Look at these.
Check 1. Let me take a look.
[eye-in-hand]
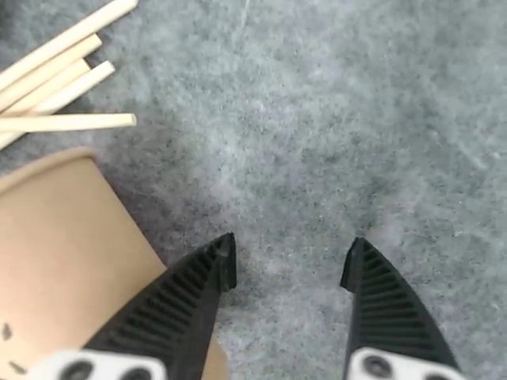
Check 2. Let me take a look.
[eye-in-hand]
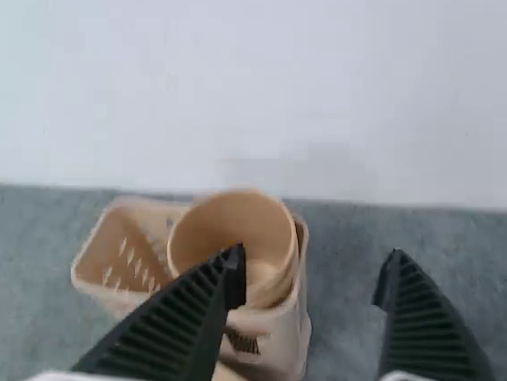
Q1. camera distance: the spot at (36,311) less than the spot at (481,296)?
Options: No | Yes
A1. No

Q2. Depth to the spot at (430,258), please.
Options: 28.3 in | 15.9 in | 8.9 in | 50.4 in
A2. 15.9 in

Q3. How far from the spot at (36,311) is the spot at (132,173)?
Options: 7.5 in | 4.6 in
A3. 7.5 in

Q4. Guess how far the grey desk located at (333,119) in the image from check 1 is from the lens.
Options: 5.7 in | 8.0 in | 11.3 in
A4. 5.7 in

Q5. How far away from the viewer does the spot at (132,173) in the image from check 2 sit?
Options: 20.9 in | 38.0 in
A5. 20.9 in

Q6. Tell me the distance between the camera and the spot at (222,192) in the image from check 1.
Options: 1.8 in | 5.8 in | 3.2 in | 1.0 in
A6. 5.8 in

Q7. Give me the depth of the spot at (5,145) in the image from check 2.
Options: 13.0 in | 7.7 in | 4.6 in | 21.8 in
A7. 21.8 in

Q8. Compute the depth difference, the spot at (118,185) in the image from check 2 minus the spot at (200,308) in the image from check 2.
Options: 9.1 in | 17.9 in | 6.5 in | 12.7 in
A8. 17.9 in

